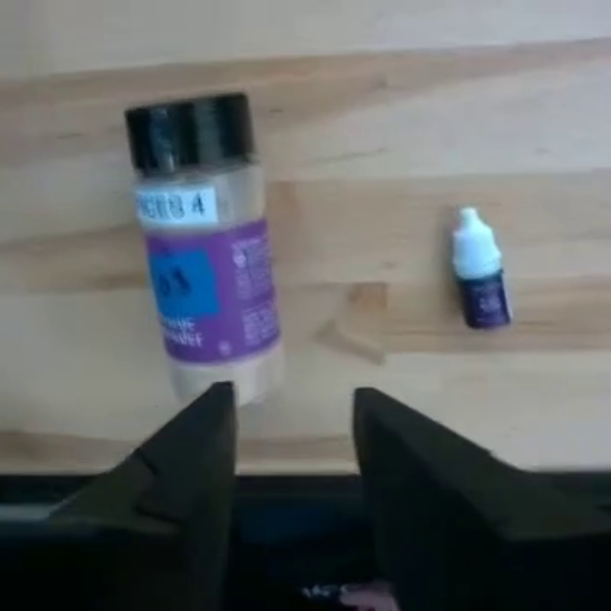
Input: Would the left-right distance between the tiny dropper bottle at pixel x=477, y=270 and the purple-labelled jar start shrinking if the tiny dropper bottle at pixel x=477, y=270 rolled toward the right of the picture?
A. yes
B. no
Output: B. no
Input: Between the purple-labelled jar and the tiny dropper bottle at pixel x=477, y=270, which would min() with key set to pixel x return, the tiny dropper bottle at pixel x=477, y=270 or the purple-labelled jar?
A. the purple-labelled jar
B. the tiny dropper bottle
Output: A. the purple-labelled jar
